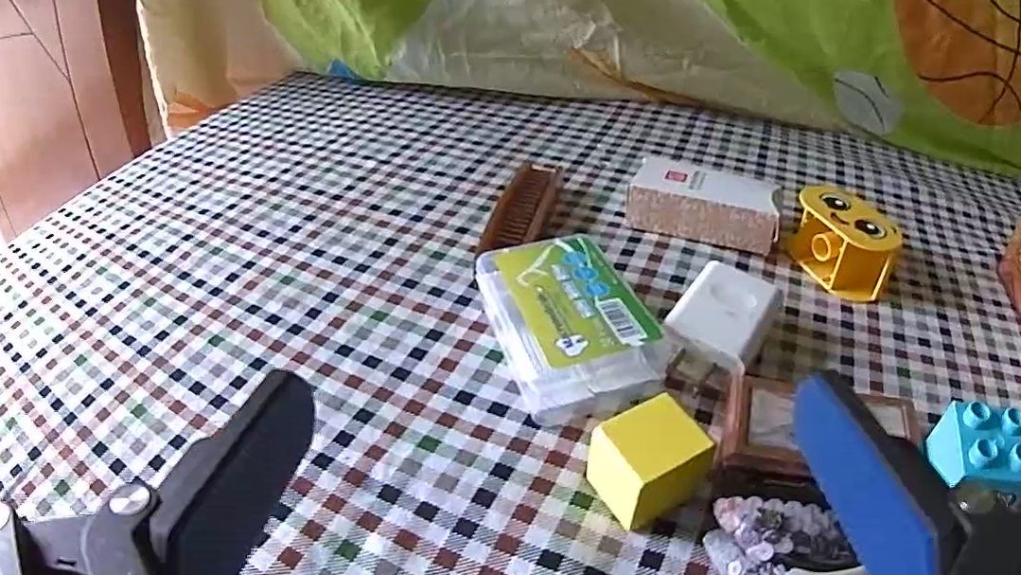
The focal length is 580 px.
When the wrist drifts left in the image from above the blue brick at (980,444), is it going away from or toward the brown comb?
toward
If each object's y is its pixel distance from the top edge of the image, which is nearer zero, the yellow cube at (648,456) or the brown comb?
the brown comb
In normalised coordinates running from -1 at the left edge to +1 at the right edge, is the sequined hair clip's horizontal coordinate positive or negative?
positive
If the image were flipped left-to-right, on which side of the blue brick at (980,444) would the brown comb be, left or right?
right
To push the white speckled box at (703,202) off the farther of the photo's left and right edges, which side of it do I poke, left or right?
right
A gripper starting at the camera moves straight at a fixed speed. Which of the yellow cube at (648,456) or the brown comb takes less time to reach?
the yellow cube
